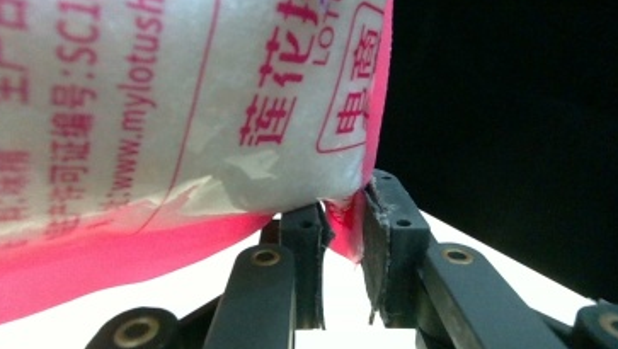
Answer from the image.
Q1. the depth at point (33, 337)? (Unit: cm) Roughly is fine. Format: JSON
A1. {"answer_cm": 15}

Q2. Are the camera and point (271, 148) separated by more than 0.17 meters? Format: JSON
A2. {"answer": false}

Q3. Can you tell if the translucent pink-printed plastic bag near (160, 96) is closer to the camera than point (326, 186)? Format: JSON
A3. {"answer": true}

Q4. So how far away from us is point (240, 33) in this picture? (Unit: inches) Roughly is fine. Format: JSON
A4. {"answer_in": 2}

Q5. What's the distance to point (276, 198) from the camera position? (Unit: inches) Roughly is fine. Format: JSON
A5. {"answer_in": 3}

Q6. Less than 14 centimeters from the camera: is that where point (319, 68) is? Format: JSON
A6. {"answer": true}

